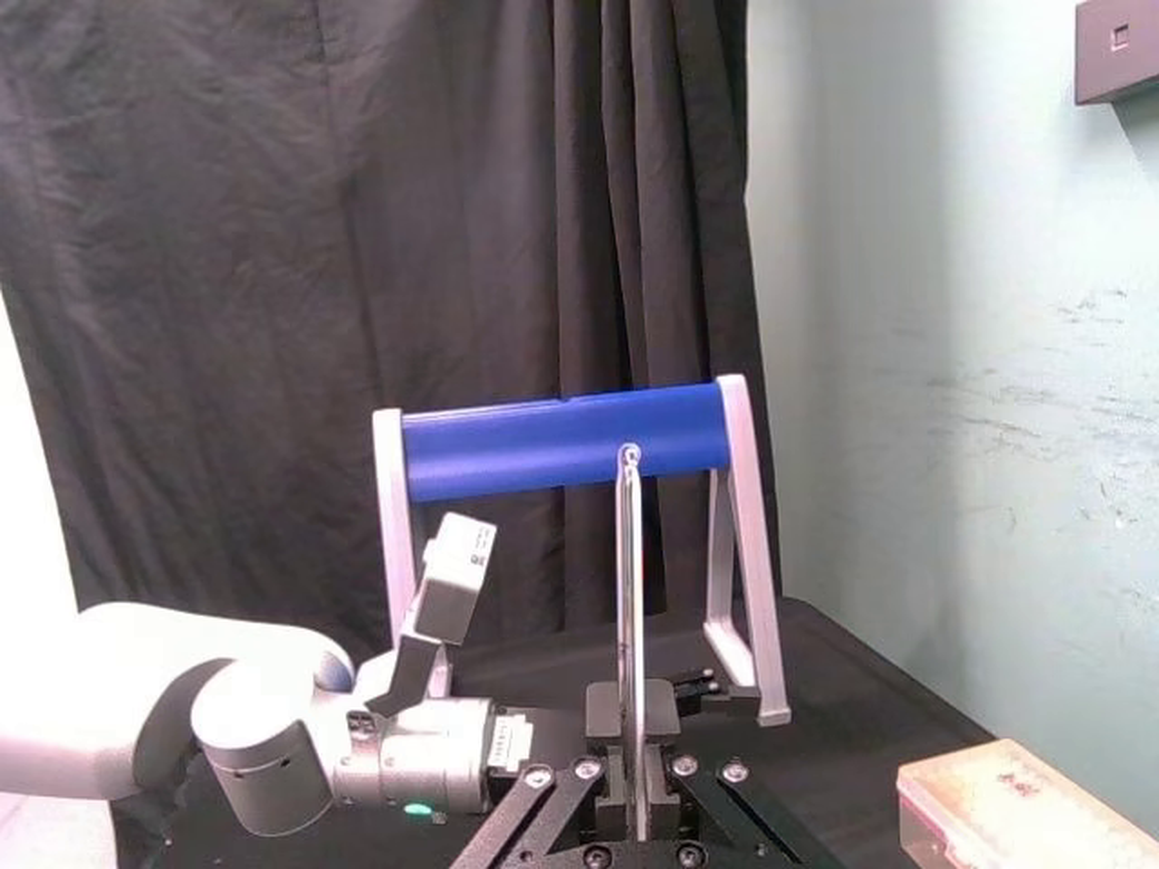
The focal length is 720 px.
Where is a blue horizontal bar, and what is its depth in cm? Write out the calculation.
Pixel: (536, 444)
Edges: (407, 459), (725, 424)
Span in pixels = √((725 - 407)² + (459 - 424)²) = 320 px
Actual span ≈ 25.6 cm
Depth = focal length × actual span / span in pixels = 720 × 25.6 / 320 = 57.6 cm
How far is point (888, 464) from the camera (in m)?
1.068
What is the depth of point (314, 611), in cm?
134.3
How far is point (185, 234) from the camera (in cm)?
126.2
